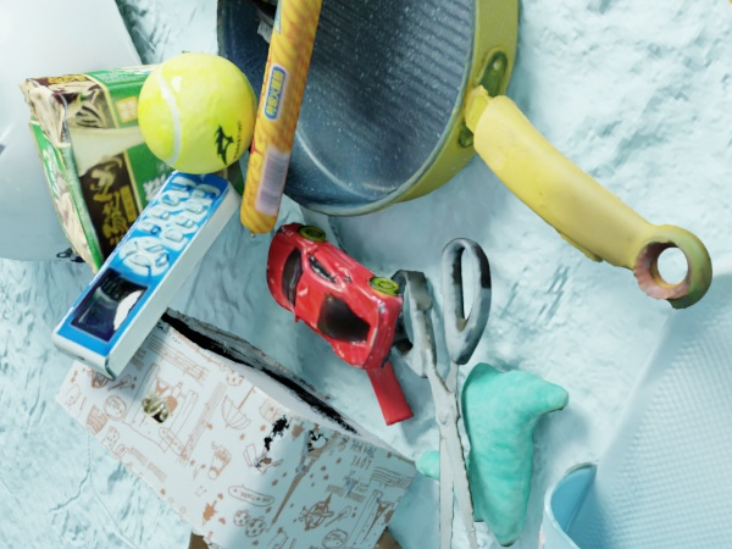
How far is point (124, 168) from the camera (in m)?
0.62
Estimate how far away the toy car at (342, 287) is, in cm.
61.7
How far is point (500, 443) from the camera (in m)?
0.55
